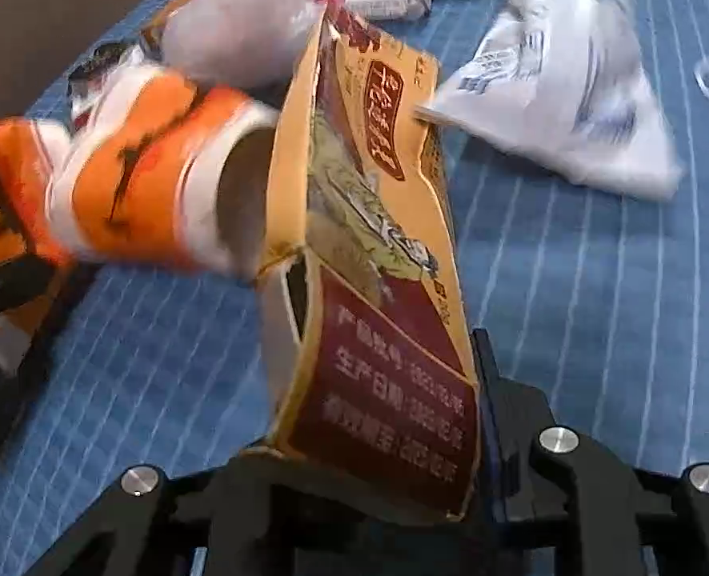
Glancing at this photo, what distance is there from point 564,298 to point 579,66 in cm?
7.8

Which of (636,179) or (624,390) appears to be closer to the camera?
(624,390)

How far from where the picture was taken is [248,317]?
0.163 metres

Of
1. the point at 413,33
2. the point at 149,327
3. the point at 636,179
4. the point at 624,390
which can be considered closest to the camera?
the point at 624,390

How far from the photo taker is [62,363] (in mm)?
179

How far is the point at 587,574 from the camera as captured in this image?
51 mm

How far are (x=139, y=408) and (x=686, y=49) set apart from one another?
27.9cm

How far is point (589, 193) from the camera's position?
148mm

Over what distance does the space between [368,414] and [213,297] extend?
11.7 centimetres

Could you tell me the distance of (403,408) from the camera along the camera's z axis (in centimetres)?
7.4

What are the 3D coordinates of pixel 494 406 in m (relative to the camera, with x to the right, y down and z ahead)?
(0.026, 0.023, 0.090)

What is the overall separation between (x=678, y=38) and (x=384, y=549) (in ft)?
0.819

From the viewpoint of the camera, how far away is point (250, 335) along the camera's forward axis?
159 millimetres

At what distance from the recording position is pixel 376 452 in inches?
2.75

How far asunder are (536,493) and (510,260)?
0.086 meters

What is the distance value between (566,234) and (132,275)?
0.169 meters

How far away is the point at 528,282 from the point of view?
0.139 meters

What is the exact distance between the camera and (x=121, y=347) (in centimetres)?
17.3

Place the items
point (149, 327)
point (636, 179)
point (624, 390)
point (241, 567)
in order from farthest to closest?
point (149, 327)
point (636, 179)
point (624, 390)
point (241, 567)

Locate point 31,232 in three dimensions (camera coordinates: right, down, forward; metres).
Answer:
(-0.126, -0.017, 0.159)

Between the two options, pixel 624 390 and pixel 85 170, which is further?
pixel 85 170

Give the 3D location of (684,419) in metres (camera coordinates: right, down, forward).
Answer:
(0.083, 0.037, 0.103)
